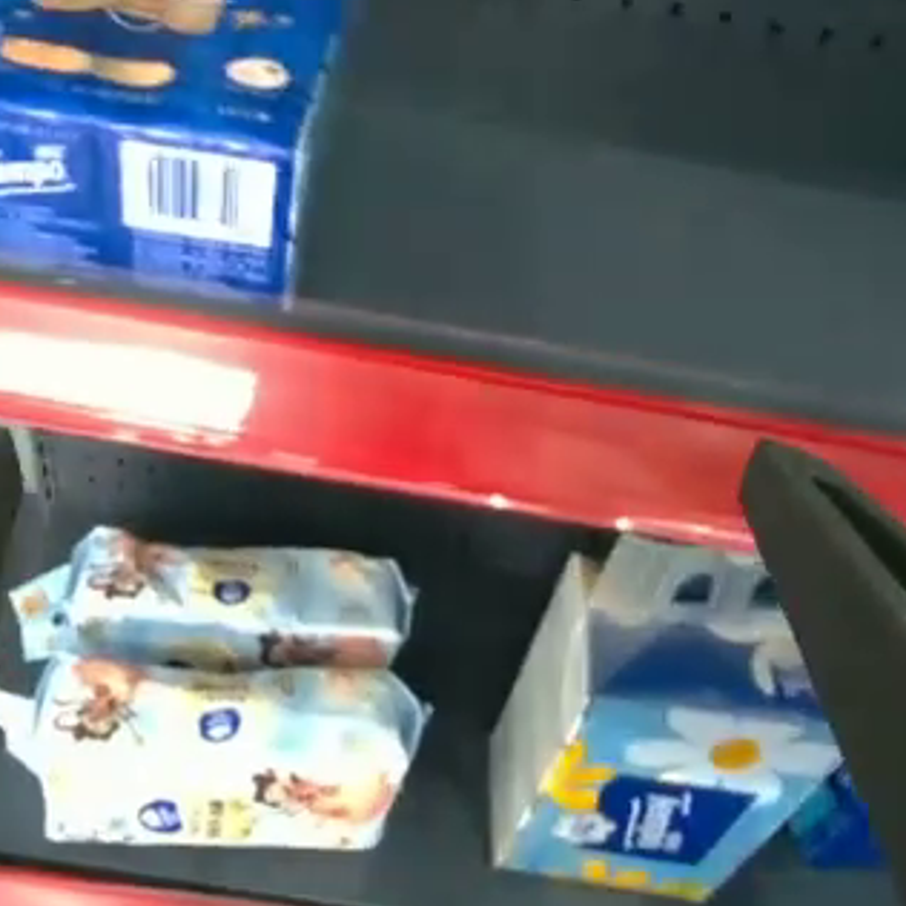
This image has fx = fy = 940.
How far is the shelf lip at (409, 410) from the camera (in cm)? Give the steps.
True span: about 3.8 cm
Opposite edges: (396, 489), (419, 356)
Span in the image = sqrt((419 - 396)^2 + (489 - 356)^2) = 135 px
Depth = focal length * true span / span in the image = 940 * 3.8 / 135 = 26.5 cm
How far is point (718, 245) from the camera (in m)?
0.316
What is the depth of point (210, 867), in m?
0.573
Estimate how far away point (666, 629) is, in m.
0.474
